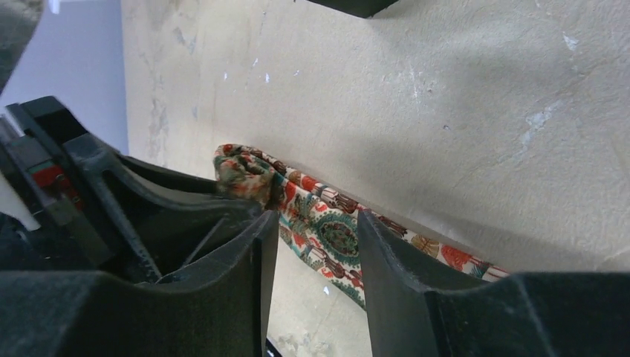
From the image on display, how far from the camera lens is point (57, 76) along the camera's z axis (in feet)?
1.779

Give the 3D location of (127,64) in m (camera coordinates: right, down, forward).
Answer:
(-0.345, -0.213, 0.568)

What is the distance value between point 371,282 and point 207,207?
92 millimetres

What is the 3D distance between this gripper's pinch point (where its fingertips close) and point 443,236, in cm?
6.2

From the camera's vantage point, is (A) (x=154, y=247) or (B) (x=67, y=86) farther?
(B) (x=67, y=86)

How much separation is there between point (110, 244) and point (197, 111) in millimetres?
262

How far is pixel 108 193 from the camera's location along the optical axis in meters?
0.118

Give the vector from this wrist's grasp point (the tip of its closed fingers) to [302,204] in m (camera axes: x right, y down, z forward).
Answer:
(-0.010, -0.001, 0.063)

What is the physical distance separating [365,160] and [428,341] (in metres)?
0.131

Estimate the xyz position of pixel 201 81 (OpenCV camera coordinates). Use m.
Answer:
(-0.126, -0.108, 0.340)

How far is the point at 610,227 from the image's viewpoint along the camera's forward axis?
0.109 m

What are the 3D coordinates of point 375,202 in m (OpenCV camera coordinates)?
(0.031, 0.011, 0.185)

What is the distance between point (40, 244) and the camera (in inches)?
4.10

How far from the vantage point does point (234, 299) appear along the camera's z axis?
8.5 cm

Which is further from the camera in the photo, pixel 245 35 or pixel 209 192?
pixel 245 35

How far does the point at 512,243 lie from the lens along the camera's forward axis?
13.3 centimetres

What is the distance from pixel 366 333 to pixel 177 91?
354mm

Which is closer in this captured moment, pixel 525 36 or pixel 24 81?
pixel 525 36

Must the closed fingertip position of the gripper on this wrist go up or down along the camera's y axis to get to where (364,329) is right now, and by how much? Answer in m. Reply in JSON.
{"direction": "down", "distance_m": 0.077}

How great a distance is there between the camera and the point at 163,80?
0.429 meters

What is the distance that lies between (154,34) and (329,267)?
1.366 feet

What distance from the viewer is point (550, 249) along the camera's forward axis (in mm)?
123

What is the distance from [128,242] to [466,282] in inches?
4.86

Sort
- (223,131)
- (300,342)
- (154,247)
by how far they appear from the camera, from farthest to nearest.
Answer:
(223,131)
(300,342)
(154,247)

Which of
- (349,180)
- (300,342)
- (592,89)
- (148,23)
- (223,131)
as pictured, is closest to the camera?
(592,89)

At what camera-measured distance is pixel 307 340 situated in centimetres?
25.2

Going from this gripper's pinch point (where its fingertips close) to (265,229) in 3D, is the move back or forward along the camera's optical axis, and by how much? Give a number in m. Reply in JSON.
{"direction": "back", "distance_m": 0.022}
